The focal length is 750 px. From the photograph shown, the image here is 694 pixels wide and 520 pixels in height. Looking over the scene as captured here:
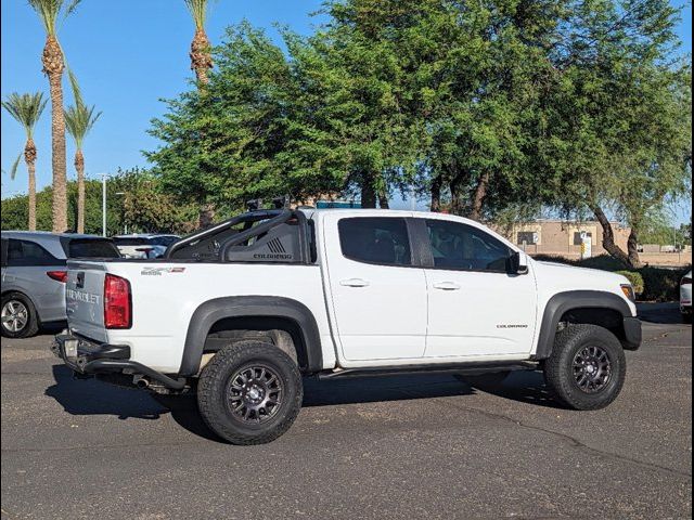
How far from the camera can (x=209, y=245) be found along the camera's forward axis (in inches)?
288

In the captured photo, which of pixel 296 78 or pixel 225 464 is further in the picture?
pixel 296 78

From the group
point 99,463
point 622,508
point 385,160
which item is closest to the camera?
point 622,508

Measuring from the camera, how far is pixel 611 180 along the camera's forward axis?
73.9ft

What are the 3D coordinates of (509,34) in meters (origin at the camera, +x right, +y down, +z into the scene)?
(3.89, -5.42, 17.94)

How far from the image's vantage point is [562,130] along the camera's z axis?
1858 centimetres

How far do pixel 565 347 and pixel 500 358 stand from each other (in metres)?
0.71

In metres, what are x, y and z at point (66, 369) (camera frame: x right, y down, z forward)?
(-3.44, 1.35, 9.18)

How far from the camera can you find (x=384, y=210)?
6926 mm

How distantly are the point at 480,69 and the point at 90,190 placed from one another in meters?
53.4

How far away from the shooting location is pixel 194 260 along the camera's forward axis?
6.01 meters

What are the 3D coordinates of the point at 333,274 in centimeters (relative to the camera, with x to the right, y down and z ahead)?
(-11, 12, 634)

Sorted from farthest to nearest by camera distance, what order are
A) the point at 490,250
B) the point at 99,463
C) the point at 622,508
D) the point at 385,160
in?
the point at 385,160 → the point at 490,250 → the point at 99,463 → the point at 622,508

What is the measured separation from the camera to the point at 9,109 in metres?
2.67

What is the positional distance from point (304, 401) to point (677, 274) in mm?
17834

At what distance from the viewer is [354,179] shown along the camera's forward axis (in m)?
18.9

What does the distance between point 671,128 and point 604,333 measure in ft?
45.4

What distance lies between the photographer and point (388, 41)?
18.4 m

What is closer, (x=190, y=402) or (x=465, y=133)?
(x=190, y=402)

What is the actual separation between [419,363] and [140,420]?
255 cm

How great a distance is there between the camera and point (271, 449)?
588 centimetres

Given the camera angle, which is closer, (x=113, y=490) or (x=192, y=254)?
(x=113, y=490)

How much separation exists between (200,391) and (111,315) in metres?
0.90
